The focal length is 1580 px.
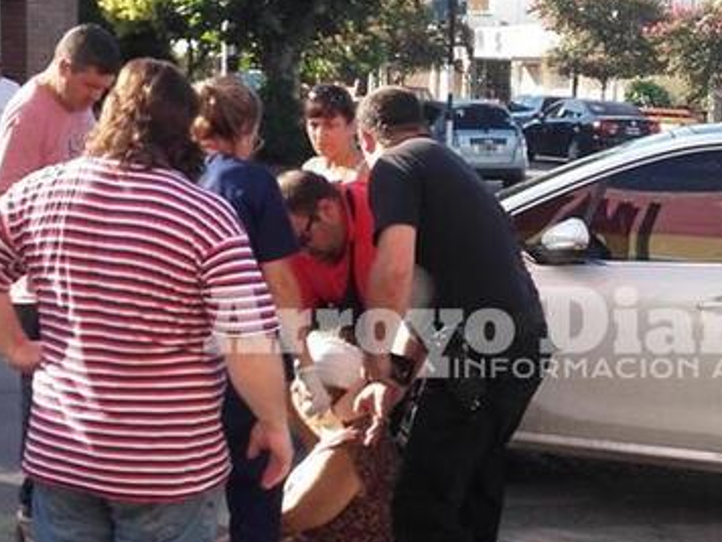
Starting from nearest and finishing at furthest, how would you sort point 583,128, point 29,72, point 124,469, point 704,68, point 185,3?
point 124,469
point 29,72
point 185,3
point 583,128
point 704,68

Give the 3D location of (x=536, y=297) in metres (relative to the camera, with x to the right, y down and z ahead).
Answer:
(0.55, 0.08, 5.00)

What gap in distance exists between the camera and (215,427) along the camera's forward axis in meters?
3.77

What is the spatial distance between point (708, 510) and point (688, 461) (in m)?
0.72

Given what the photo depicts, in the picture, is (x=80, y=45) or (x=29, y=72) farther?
(x=29, y=72)

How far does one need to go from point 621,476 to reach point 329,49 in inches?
1170

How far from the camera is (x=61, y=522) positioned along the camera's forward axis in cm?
380

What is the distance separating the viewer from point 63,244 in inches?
145

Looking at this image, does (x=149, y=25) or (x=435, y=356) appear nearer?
(x=435, y=356)

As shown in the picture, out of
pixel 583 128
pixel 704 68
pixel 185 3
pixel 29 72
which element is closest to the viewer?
pixel 29 72

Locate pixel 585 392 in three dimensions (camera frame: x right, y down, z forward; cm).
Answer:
(93, 51, 653)

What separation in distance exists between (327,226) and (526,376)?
86 cm

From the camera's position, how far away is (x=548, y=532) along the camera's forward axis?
21.7 ft

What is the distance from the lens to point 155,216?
3609 millimetres

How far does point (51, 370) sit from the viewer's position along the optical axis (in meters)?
3.77

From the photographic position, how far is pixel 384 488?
17.8 feet

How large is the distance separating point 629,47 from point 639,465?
41.5m

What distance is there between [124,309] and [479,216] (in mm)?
1524

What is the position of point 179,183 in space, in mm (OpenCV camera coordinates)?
(-410, -197, 3670)

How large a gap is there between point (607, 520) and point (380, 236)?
259 centimetres

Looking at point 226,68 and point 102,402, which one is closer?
point 102,402

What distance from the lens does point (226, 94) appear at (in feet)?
15.4

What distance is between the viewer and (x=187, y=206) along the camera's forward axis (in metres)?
3.62
